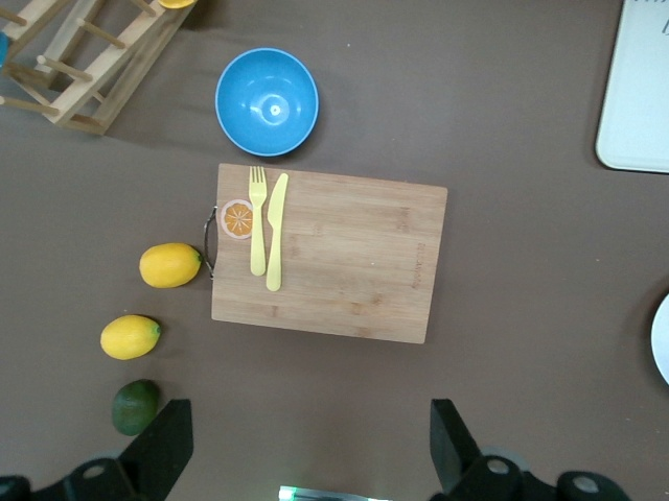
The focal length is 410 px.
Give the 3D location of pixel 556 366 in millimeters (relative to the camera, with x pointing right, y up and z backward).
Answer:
(343, -175, -630)

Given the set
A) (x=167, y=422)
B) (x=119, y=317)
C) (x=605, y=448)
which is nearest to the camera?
(x=167, y=422)

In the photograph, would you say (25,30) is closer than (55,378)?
Yes

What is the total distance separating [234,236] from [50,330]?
34.5 cm

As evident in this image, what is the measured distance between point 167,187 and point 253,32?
9.88 inches

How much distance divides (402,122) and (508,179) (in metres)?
0.173

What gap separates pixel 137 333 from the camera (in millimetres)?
588

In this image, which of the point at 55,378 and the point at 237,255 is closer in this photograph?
the point at 237,255

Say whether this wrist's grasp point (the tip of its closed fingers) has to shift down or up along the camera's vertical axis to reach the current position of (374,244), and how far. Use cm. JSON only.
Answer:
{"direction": "up", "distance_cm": 7.7}

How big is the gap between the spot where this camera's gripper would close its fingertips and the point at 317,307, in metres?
0.448

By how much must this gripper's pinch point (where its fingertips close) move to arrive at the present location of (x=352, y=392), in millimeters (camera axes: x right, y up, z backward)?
(34, -159, -483)

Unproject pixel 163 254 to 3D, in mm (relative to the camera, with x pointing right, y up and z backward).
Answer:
(-243, 1, -564)

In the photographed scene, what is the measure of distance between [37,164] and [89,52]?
0.182m

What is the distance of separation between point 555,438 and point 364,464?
31.4cm

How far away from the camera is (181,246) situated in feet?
1.896

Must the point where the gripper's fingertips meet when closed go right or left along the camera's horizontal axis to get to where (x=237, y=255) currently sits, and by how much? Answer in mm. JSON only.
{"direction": "left", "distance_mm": 138}

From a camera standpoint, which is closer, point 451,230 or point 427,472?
point 451,230

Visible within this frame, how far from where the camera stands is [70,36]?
541 millimetres

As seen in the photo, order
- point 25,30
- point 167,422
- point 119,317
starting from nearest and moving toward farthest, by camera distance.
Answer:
point 167,422 → point 25,30 → point 119,317

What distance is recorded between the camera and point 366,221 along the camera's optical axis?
0.586 m

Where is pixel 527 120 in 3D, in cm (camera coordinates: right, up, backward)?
(26.7, 19.0, -56.8)

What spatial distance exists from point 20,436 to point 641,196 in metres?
1.055

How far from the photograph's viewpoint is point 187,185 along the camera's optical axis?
59.5 centimetres

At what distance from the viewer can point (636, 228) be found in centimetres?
59.0

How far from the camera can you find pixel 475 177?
0.584 m

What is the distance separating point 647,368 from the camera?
62.6cm

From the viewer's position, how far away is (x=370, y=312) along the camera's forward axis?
611 millimetres
